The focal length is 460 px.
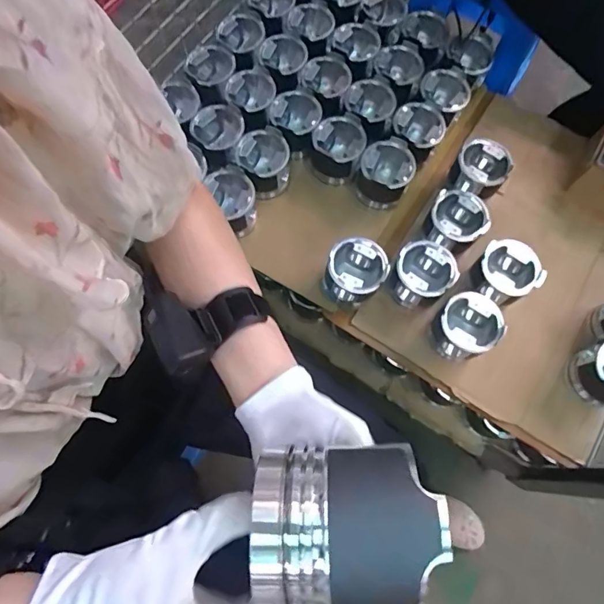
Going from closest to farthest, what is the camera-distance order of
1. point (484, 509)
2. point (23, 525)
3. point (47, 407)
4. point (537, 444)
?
point (47, 407) → point (23, 525) → point (537, 444) → point (484, 509)

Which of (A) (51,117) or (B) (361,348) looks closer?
(A) (51,117)

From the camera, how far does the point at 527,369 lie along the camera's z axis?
0.82 metres

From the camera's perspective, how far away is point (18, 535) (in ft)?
1.10

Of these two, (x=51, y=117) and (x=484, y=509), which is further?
(x=484, y=509)

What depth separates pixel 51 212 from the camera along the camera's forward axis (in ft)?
0.73

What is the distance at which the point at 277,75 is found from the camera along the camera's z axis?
0.90 metres

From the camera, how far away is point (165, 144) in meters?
0.34

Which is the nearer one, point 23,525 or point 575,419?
point 23,525

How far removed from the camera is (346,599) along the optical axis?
252 mm

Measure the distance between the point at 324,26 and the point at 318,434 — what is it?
89.8cm

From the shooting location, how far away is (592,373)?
29.19 inches

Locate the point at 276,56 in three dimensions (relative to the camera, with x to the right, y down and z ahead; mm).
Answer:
(-51, -499, 938)

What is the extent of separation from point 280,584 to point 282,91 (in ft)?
2.75

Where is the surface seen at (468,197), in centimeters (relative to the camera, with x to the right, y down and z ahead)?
(29.5, -18.5, 81.8)

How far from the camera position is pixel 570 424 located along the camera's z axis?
0.79 metres

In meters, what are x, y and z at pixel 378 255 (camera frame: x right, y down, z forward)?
(0.130, -0.080, 0.783)

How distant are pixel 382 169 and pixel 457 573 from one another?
89.6cm

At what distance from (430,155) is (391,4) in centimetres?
33.5

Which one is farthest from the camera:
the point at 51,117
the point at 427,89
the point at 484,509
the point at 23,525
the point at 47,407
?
the point at 484,509

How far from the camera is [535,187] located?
3.075 ft

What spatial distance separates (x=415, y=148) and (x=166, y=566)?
801mm

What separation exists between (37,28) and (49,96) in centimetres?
2.8
